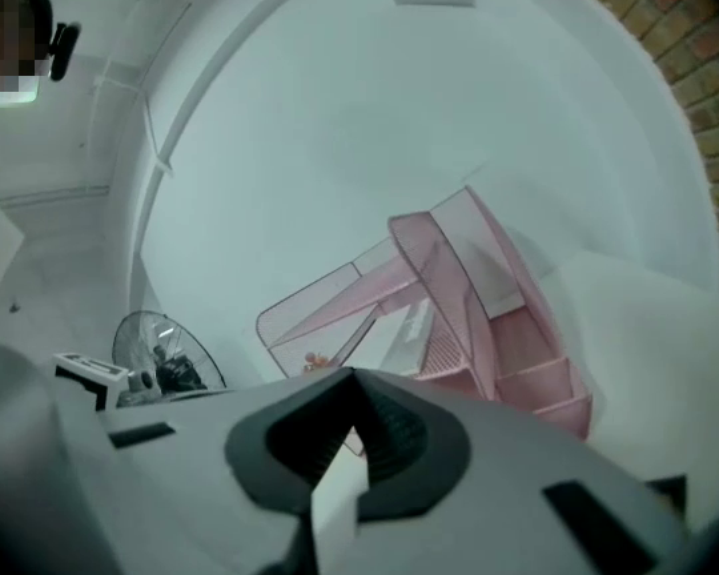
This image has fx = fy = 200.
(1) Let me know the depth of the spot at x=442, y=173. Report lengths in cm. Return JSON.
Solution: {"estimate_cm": 39.0}
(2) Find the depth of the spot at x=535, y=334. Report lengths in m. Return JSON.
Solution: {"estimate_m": 0.290}
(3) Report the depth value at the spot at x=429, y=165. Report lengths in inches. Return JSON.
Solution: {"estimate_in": 15.5}
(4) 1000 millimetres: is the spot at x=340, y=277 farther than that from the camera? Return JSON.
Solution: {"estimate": false}
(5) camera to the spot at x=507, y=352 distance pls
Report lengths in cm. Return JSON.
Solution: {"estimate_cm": 30.5}
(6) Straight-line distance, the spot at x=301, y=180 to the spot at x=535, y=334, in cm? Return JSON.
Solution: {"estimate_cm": 65.7}
